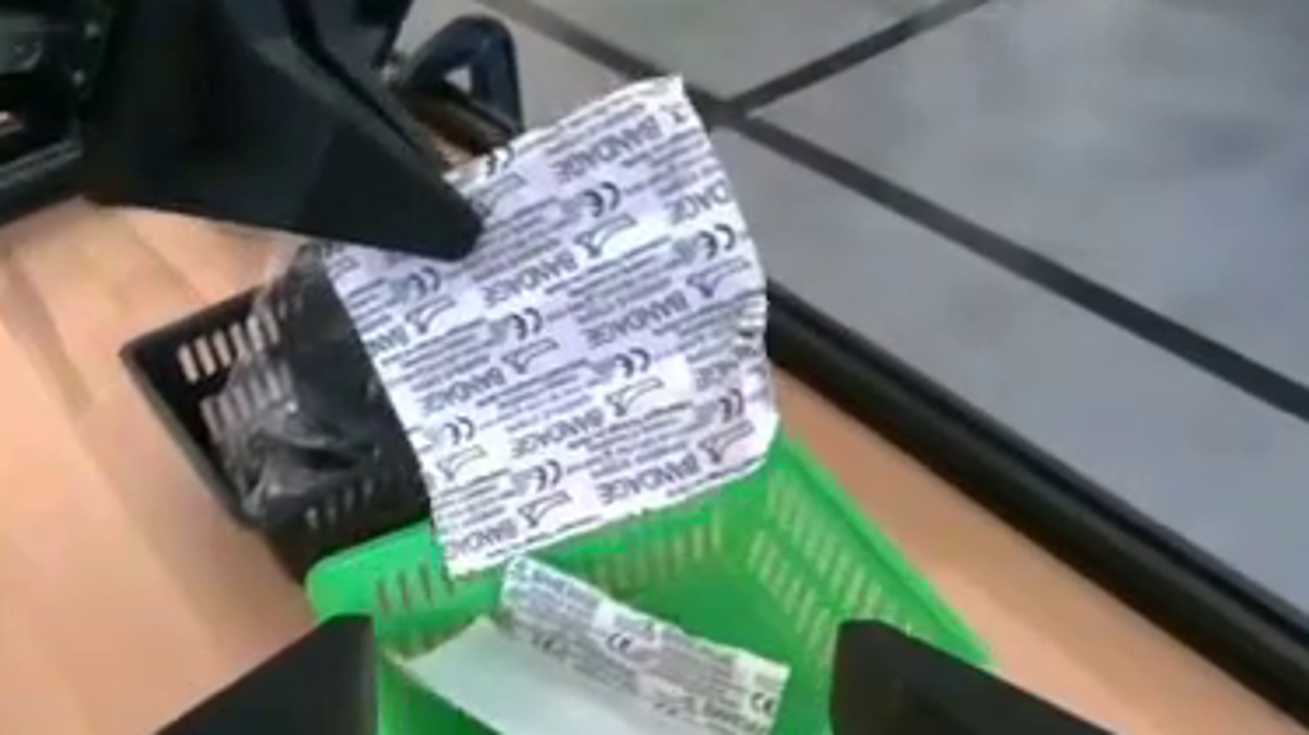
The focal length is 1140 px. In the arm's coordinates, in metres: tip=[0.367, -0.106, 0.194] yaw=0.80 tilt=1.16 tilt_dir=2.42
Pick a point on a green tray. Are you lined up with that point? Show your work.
Green tray: at (799, 610)
Spot straight below the gripper: below the image
Error right in the image ≈ 0.061 m
Error up in the image ≈ 0.165 m
Image right, in the arm's axes = (cos(yaw), sin(yaw)) = (cos(0.80), sin(0.80)) = (0.697, 0.717)
Image up, in the arm's axes = (-sin(yaw), cos(yaw)) = (-0.717, 0.697)
Move = error right · image right + error up · image up = 0.061 · (0.697, 0.717) + 0.165 · (-0.717, 0.697) = (-0.076, 0.159) m
New position = tip + move = (0.367, -0.106) + (-0.076, 0.159) = (0.291, 0.053) m
Length of the move = √((-0.076)² + 0.159²) = 0.176 m
Lined up (within 0.02 m)? 0.176 ≥ 0.02, so no
